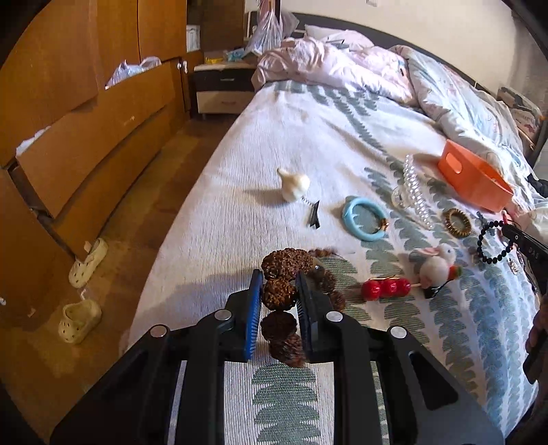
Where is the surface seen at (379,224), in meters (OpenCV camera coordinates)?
(0.131, 0.001, 0.244)

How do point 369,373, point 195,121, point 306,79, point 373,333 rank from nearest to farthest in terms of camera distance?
point 369,373 < point 373,333 < point 306,79 < point 195,121

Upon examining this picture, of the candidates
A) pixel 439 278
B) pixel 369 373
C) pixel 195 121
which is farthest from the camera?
pixel 195 121

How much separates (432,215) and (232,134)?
398 mm

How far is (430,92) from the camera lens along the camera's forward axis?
2.059ft

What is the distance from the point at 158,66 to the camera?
628 mm

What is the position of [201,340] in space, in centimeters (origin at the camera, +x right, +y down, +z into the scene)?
(-2.5, 4.1, 6.2)

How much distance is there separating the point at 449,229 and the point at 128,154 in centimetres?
102.4

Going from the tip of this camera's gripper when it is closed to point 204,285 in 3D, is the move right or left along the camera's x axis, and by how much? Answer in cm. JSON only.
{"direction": "left", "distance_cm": 6.4}

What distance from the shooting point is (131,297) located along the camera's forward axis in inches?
22.35

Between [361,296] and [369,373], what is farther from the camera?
[361,296]

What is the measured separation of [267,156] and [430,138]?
21.49 inches

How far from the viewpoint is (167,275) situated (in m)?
0.192

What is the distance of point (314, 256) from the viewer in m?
0.202

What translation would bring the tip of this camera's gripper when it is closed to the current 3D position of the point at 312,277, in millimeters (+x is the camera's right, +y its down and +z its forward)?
(28, 5, 20)

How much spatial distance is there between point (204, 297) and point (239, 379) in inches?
3.07

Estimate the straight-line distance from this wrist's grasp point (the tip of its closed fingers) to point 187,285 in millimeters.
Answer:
99

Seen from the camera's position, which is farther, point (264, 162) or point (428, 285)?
point (264, 162)

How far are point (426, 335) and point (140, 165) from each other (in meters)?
1.084

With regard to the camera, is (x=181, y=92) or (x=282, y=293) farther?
(x=181, y=92)

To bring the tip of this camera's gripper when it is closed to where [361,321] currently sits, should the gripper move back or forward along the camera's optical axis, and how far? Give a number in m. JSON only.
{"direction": "forward", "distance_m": 0.032}

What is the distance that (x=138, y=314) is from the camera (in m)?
0.169

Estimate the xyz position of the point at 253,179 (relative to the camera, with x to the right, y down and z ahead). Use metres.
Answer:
(-0.029, -0.058, 0.280)

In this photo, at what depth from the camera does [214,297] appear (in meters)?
0.172

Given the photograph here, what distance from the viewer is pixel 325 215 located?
24.0 centimetres

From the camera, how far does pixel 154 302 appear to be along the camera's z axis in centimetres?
17.3

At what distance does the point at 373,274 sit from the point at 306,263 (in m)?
0.103
